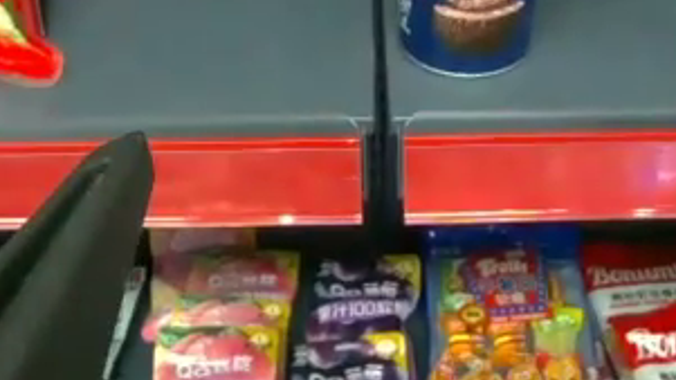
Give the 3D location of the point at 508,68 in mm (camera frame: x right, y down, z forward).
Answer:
(83, -59, 351)

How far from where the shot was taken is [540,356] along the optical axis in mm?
673

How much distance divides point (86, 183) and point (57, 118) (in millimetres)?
249

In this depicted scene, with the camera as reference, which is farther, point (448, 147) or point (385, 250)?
point (385, 250)

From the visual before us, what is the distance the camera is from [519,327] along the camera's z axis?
0.693 metres

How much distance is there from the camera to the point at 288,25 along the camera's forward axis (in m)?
0.392

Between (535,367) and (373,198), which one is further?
(535,367)

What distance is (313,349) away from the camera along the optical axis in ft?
2.345

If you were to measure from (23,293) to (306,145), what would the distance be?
23.5 centimetres

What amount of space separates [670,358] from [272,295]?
0.385 metres

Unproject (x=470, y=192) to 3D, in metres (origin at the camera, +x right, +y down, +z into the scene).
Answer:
(0.060, 0.001, 0.327)

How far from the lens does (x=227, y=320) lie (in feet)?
2.356

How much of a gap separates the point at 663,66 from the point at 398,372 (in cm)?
42.3

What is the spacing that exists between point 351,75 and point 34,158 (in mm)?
149

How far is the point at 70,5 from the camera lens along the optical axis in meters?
0.420

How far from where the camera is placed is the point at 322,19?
395mm

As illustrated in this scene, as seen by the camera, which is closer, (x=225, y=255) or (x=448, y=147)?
(x=448, y=147)

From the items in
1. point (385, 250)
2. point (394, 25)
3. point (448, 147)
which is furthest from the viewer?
point (385, 250)

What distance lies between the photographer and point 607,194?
32.5 centimetres

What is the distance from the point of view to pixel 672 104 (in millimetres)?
325

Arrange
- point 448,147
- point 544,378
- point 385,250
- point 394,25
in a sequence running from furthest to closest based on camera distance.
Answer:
1. point 385,250
2. point 544,378
3. point 394,25
4. point 448,147

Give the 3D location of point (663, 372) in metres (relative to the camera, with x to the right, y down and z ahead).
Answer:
(0.297, 0.166, 0.651)

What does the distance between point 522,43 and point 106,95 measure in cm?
19.8
